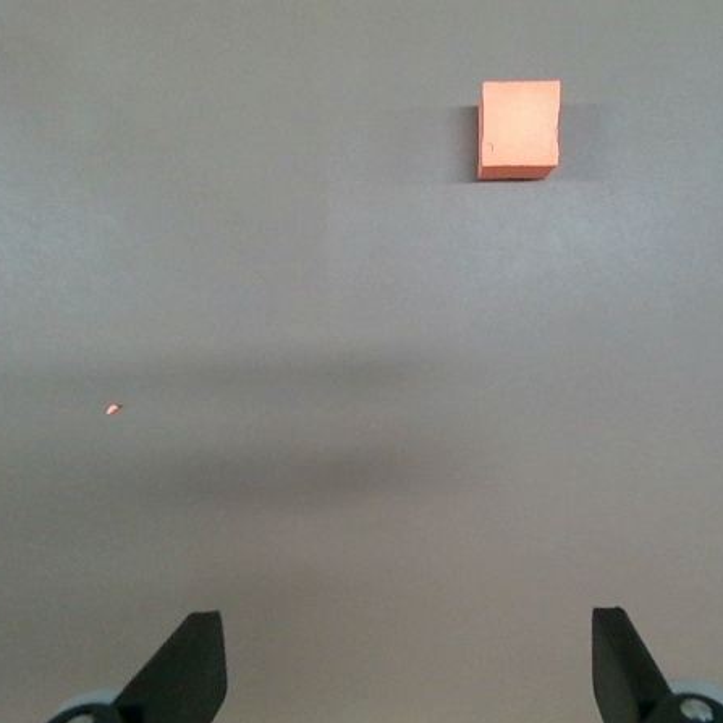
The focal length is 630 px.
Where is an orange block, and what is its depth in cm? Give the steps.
Location: (520, 112)
Endpoints: (478, 129), (556, 131)
Size in the image = √((556 − 478)² + (131 − 129)²) = 78 px
True size ≈ 6.2 cm
Distance from the camera = focal length × true size / size in the image = 630 × 6.2 / 78 = 50.1 cm
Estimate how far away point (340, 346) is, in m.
0.56
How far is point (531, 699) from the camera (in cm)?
62.0
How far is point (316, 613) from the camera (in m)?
0.60
